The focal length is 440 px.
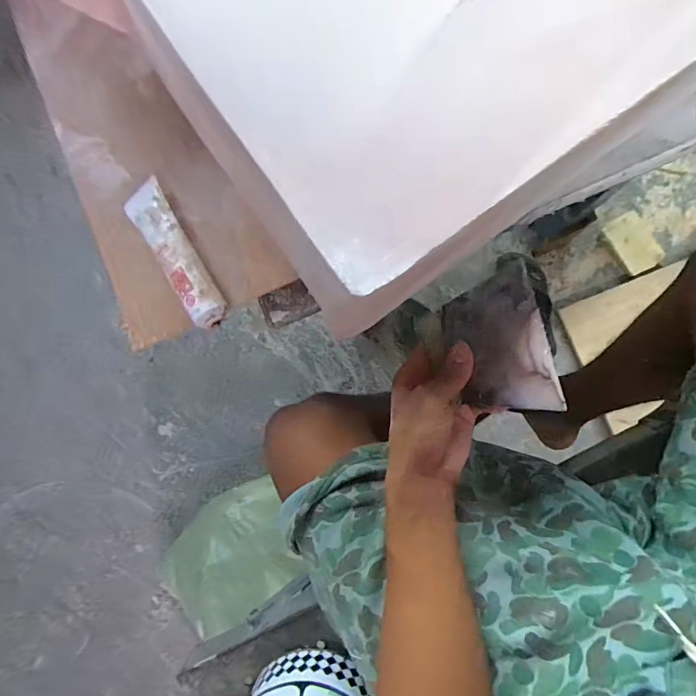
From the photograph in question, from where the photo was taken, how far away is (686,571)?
1.172 ft

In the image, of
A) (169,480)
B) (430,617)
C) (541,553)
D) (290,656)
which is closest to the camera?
(430,617)

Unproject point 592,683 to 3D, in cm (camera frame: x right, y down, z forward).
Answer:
(17.8, 24.4, 32.1)

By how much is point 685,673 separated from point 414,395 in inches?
9.83

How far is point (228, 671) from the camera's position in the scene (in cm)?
51.7

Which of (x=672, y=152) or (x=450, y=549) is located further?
(x=672, y=152)

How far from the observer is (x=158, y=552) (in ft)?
4.659

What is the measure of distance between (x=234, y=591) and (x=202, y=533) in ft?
0.560

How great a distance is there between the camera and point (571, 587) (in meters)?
0.368

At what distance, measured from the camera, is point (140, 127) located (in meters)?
0.451

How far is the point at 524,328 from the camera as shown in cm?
32.9

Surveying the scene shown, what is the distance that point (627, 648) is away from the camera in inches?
12.77

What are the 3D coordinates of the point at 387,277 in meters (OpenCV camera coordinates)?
(0.025, -0.045, 0.282)

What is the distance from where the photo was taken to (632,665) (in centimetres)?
31.4

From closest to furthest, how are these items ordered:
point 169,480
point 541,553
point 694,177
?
point 541,553, point 694,177, point 169,480

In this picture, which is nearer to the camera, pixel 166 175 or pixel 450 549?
pixel 450 549

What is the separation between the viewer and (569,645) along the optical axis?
13.67 inches

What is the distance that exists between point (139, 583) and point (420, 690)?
56.24 inches

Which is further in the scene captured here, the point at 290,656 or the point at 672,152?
the point at 290,656

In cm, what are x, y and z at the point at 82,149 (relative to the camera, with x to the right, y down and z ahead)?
(-28.9, -21.6, 48.0)

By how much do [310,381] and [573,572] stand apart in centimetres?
87.6

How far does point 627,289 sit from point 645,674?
35.02 inches

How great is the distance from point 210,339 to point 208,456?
334 mm
